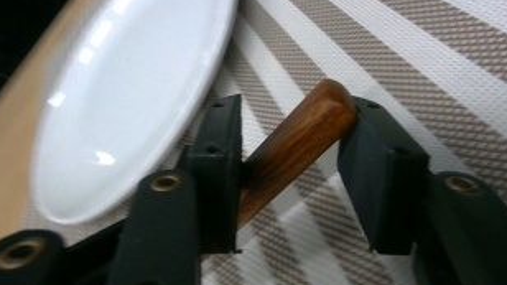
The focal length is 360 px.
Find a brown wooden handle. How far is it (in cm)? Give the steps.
Pixel: (321, 119)
Edges: (270, 135), (304, 169)
Size in pixels = sqrt((304 - 270)^2 + (169 - 135)^2) = 48 px
Actual size: about 1.2 cm
Depth = focal length * actual size / size in pixels = 360 * 1.2 / 48 = 9.0 cm
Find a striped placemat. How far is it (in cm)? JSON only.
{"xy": [374, 14], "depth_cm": 13.8}
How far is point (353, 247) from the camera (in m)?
0.106
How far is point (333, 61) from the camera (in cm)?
14.2
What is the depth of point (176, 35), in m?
0.226
